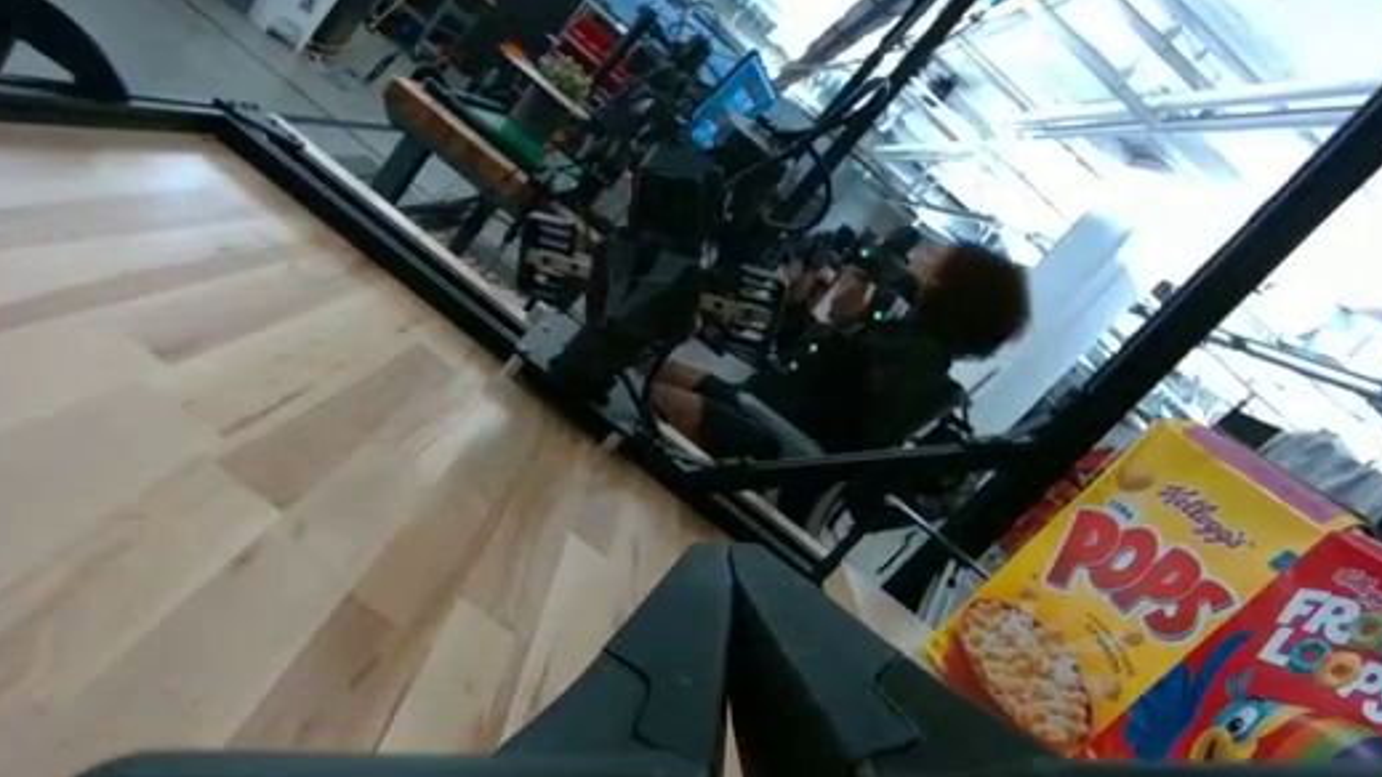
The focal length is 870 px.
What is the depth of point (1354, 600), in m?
0.23
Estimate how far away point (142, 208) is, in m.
0.53
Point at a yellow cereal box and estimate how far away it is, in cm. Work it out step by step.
Pixel: (1191, 522)
Edges: (1071, 504), (1190, 647)
Size in pixels = √((1190 − 1071)² + (647 − 504)²) = 186 px
Real size ≈ 6.5 cm
Distance from the camera = focal length × real size / size in pixels = 870 × 6.5 / 186 = 30.4 cm
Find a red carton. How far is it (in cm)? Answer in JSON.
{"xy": [1346, 671], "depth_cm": 22.0}
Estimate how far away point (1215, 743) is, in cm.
23.3
